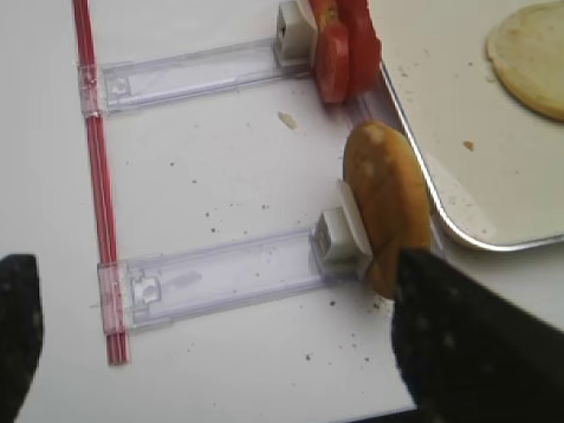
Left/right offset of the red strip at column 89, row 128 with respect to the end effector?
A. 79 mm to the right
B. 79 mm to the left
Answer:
B.
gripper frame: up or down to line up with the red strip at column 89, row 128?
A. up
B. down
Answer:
B.
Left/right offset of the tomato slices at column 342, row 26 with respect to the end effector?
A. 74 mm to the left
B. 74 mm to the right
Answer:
B.
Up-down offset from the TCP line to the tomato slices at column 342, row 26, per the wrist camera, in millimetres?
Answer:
20 mm up
